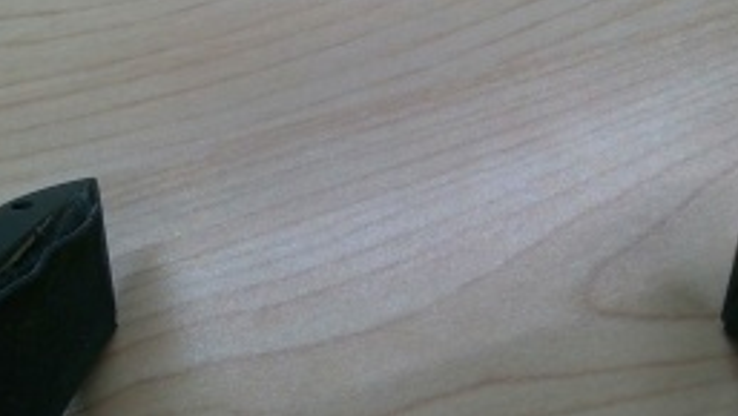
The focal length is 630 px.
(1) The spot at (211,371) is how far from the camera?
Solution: About 105 mm
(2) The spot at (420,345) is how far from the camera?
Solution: About 107 mm
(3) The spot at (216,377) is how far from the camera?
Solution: About 105 mm
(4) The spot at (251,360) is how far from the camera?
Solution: About 106 mm
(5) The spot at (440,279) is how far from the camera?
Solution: About 111 mm
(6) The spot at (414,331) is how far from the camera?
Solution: About 108 mm
